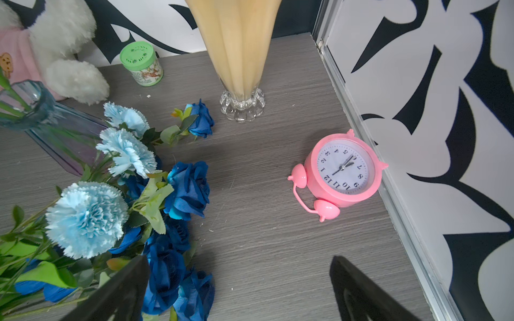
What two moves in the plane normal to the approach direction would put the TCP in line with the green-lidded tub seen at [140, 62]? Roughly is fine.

8in left and 4in up

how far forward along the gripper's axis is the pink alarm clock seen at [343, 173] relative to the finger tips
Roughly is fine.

7in

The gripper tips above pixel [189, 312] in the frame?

Yes

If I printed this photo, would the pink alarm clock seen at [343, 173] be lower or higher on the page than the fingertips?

Higher

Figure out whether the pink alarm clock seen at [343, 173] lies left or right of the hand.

Right

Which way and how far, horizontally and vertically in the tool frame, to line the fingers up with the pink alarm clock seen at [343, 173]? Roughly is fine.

6in right and 2in down

